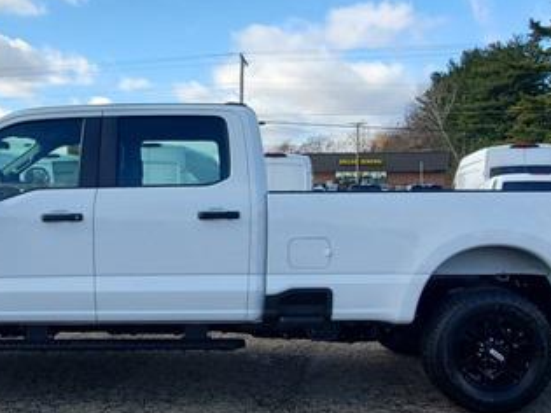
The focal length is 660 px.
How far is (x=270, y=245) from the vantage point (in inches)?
176

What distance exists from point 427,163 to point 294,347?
187 ft

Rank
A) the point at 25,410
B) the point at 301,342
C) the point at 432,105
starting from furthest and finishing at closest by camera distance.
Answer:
the point at 432,105 → the point at 301,342 → the point at 25,410

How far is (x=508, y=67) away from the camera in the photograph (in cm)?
5400

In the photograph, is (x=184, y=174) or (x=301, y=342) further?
(x=301, y=342)

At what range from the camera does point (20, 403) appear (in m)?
4.54

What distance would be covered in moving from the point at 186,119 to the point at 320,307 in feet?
5.28

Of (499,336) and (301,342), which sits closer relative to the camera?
(499,336)

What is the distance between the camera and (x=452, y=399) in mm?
4673

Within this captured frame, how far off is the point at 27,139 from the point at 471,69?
206 feet

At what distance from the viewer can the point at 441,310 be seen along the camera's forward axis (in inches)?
185

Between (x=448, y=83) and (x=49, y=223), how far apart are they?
223 ft

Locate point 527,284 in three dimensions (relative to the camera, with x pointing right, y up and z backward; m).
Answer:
(1.82, -0.57, -5.07)

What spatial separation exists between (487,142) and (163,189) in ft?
187

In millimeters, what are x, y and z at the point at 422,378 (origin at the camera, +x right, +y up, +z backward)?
(1174, -1402, -5528)

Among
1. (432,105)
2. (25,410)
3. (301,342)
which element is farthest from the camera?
(432,105)

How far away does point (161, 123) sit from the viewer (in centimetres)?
465

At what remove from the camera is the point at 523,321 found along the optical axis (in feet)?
15.2

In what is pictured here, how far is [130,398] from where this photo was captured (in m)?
4.73

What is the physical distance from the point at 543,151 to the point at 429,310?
13.7m

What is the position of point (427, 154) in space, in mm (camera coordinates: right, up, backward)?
(13421, 4597, -61437)

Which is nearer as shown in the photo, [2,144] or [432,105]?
[2,144]

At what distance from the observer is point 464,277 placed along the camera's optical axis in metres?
4.83
